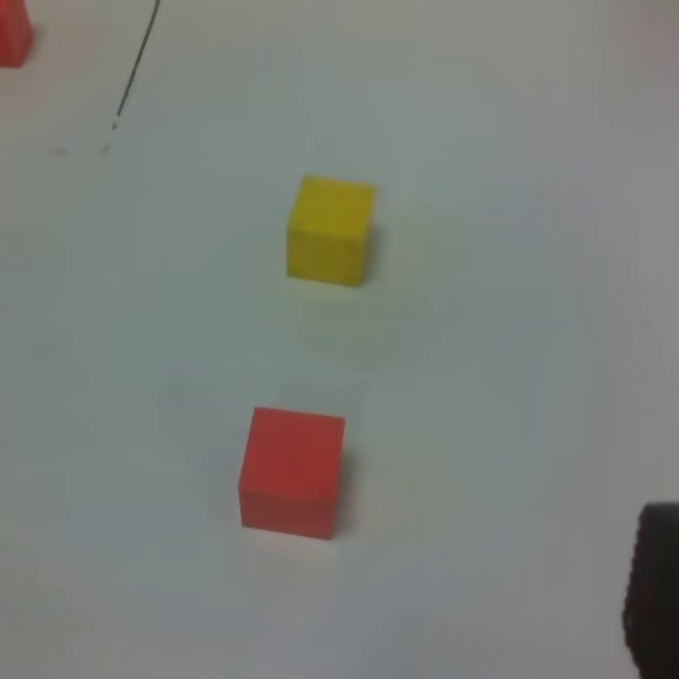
| required jaw opening for the yellow cube seen at x=331, y=231 | 0.043 metres |
| the red cube seen at x=290, y=471 width (real) | 0.041 metres |
